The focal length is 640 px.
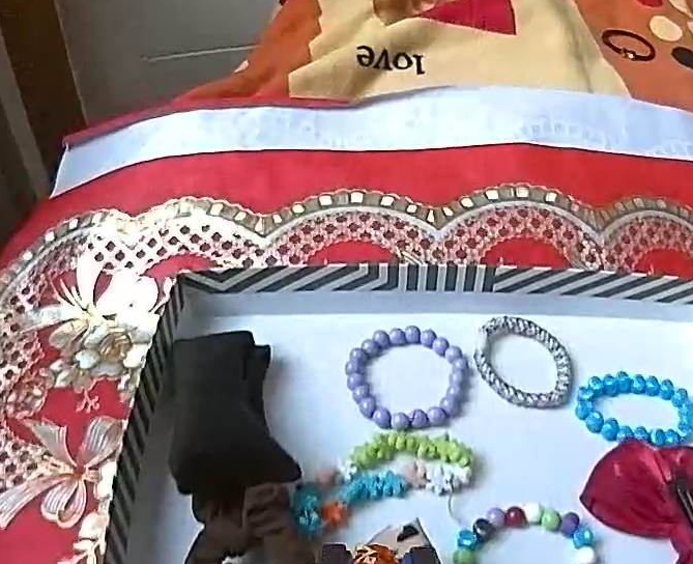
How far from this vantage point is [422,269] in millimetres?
359

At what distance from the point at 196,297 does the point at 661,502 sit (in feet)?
0.91

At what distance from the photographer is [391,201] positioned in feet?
1.36

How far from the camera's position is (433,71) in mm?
469

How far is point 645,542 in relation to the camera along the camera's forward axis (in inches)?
10.33

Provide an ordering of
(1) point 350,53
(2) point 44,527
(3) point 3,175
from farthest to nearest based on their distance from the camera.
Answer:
(3) point 3,175 > (1) point 350,53 > (2) point 44,527

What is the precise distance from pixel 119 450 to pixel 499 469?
0.596 ft

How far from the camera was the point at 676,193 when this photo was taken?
425mm

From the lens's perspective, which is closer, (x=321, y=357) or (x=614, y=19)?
(x=321, y=357)

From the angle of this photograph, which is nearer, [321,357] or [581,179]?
[321,357]

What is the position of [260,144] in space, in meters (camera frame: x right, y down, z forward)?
(-0.059, -0.097, 0.437)

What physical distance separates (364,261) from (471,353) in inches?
3.37

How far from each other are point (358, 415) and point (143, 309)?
156 millimetres

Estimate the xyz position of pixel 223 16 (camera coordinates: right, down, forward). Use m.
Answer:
(-0.145, -0.322, 0.709)

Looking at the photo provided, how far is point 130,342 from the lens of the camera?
37.1cm

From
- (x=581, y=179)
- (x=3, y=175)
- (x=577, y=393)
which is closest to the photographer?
(x=577, y=393)

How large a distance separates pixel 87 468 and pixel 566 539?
0.24m

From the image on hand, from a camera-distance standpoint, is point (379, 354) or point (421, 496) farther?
point (379, 354)

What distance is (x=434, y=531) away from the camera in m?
0.27

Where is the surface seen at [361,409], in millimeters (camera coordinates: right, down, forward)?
(7, 65, 322)

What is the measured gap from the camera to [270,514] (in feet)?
0.83

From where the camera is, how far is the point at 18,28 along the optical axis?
0.61 m

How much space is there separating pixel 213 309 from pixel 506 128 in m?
0.24
